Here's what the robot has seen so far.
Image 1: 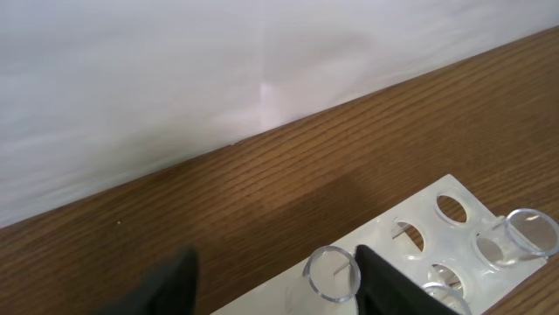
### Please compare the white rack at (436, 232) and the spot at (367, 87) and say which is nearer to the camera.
The white rack at (436, 232) is nearer the lens.

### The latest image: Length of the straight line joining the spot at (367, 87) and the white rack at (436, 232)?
Roughly 215 millimeters in a straight line.

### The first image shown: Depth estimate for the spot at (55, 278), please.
It's roughly 209 millimeters from the lens.

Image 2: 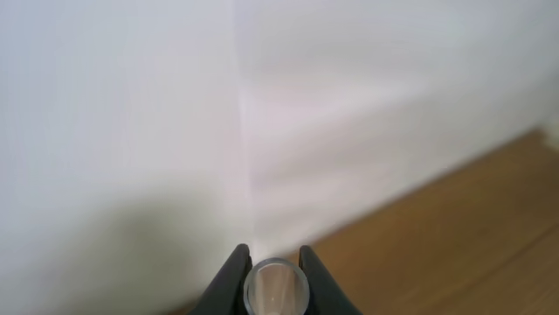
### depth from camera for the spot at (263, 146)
Roughly 312 millimeters from the viewpoint.

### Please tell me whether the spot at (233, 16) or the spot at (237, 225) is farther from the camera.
I'd go with the spot at (237, 225).

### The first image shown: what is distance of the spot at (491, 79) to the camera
The spot at (491, 79) sits about 338 millimeters away.

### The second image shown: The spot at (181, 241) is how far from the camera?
Roughly 325 millimeters from the viewpoint.

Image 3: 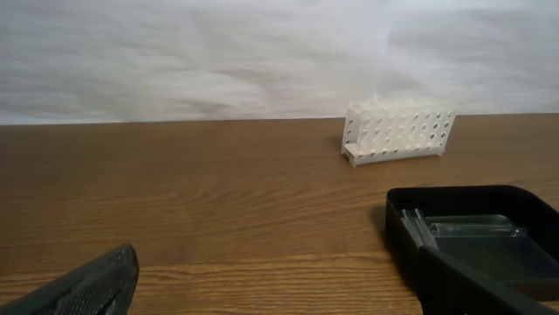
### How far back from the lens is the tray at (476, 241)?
332 millimeters, roughly.

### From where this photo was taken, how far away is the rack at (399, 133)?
463 millimeters from the camera.

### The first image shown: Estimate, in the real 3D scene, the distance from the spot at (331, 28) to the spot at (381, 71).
I'd say 97 millimeters.

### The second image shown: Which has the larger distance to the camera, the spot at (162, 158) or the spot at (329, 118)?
The spot at (329, 118), by depth.

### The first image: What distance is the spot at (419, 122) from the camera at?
Roughly 298 millimeters.

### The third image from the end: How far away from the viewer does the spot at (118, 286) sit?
Depth: 205 millimeters.

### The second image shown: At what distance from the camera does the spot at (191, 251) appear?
Somewhere near 342 millimeters.

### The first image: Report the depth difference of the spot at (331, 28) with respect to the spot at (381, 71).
Roughly -68 millimeters.

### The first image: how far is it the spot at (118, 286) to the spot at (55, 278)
49 millimeters

